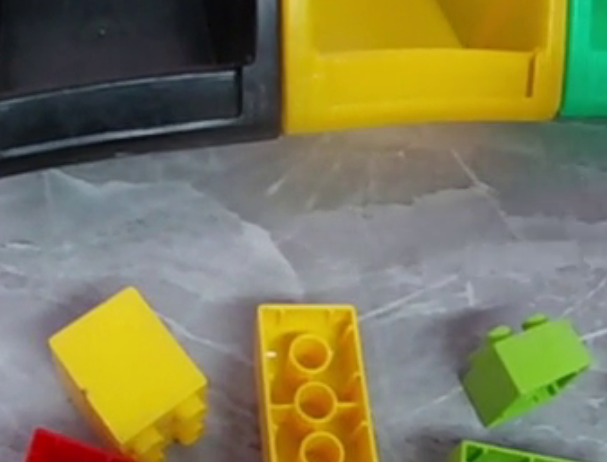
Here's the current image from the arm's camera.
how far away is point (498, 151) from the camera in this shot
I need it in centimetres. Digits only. 32.6
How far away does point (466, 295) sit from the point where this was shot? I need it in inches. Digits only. 11.0
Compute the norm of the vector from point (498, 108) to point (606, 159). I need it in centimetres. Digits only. 7.8
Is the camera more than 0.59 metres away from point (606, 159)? nope
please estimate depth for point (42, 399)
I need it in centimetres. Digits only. 23.1
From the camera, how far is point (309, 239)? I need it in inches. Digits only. 11.1
